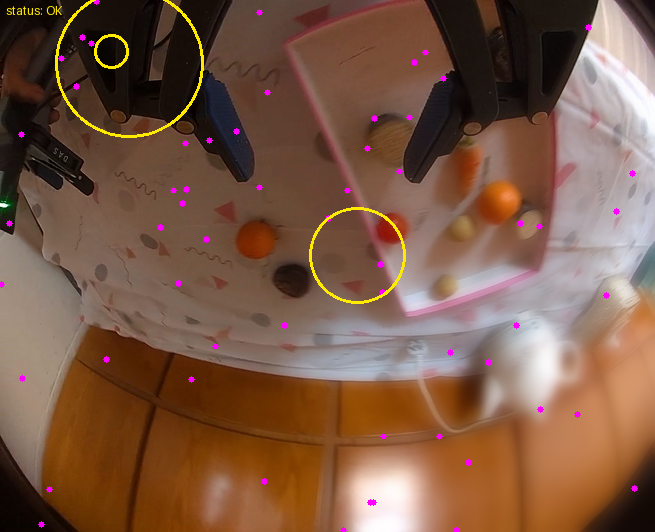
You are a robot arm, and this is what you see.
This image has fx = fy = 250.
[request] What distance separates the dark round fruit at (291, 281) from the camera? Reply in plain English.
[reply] Looks like 276 mm.
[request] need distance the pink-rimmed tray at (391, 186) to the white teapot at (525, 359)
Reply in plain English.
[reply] Approximately 358 mm.
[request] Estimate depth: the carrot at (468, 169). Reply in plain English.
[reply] The camera is 175 mm from the carrot at (468, 169).
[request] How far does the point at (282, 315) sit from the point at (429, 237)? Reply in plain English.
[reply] My estimate is 230 mm.
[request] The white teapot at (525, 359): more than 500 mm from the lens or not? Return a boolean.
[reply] false
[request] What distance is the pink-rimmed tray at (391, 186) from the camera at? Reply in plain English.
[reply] Looks like 210 mm.
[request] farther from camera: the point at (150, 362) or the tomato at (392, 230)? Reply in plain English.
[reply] It would be the point at (150, 362).
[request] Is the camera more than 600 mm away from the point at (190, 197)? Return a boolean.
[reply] false
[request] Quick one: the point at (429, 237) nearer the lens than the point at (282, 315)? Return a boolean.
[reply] true
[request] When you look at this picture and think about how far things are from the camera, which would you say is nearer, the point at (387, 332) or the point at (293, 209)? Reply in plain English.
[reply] The nearer one is the point at (293, 209).
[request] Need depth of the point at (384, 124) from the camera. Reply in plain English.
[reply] I'd estimate 153 mm.
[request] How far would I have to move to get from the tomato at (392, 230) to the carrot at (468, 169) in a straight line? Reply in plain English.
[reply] Approximately 85 mm.
